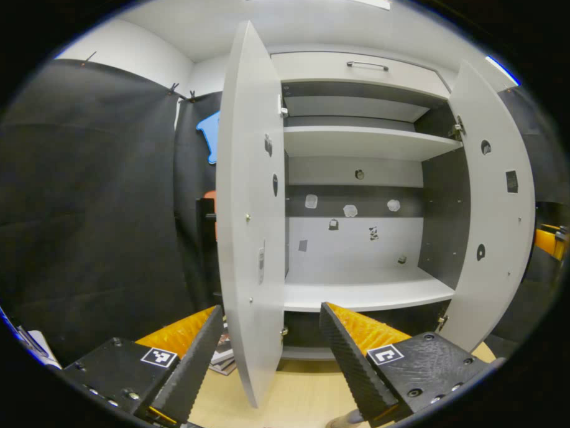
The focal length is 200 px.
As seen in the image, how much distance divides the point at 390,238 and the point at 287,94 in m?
0.616

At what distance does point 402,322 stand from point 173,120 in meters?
1.430

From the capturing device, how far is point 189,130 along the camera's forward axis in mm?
923

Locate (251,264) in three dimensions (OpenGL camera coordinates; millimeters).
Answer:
(-33, -56, -186)

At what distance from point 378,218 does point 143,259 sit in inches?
37.84

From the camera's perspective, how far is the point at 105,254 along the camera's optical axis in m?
0.513

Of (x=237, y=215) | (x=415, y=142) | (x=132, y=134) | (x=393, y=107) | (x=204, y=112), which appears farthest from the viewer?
(x=204, y=112)

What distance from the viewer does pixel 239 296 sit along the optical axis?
15.0 centimetres

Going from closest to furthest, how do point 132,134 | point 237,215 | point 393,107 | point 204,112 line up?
point 237,215, point 393,107, point 132,134, point 204,112

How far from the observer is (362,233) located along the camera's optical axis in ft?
2.108

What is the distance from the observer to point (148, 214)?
0.730 metres

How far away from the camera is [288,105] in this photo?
53.1 cm

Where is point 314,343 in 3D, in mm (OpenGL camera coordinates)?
(91, -419, -453)

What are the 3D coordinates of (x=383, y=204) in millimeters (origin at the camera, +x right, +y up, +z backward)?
(340, 40, -624)

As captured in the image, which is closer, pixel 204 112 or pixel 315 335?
pixel 315 335

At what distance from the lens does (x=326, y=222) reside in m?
0.659

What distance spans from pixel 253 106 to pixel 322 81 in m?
0.335

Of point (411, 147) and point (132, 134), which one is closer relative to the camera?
point (411, 147)

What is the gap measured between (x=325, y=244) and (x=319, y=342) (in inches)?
14.46

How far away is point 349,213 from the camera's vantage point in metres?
0.645

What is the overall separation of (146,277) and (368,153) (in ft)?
3.412

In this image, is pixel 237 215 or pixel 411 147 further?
pixel 411 147

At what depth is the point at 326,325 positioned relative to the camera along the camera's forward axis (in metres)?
0.123
